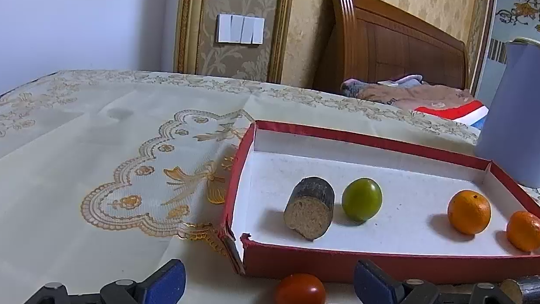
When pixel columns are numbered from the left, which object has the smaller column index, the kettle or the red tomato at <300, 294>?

The red tomato

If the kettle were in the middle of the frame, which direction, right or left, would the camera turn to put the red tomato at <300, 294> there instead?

Left

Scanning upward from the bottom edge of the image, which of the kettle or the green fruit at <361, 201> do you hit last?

The kettle

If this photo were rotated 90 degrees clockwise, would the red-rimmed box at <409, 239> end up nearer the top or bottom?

Bottom

